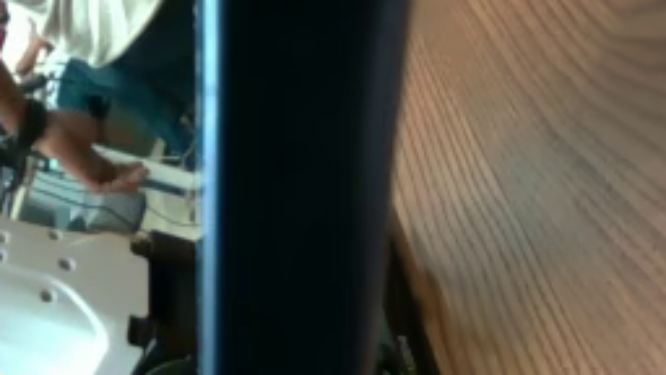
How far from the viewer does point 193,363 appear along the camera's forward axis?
34.0 cm

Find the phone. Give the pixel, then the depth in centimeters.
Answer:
(297, 227), 4.8 centimeters

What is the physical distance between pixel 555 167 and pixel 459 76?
0.386 ft

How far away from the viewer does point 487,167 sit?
458 mm

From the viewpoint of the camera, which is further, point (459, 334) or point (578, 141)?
point (459, 334)

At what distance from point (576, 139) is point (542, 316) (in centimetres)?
8.4

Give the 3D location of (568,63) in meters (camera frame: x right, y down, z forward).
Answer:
(0.113, -0.059, 0.428)

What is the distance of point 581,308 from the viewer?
1.204 feet

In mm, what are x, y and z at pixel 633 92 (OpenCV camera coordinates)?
(128, -40, 382)

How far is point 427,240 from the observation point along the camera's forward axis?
484 mm

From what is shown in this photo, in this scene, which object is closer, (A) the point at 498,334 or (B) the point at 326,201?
(B) the point at 326,201

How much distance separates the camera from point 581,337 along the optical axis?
1.186 feet

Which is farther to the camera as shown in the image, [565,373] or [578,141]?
[578,141]

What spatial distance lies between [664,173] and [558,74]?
0.096 meters

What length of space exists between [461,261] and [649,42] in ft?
0.458

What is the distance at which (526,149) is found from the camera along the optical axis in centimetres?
43.4

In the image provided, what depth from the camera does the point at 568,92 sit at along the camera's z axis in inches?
16.55

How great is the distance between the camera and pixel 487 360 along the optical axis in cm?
40.9
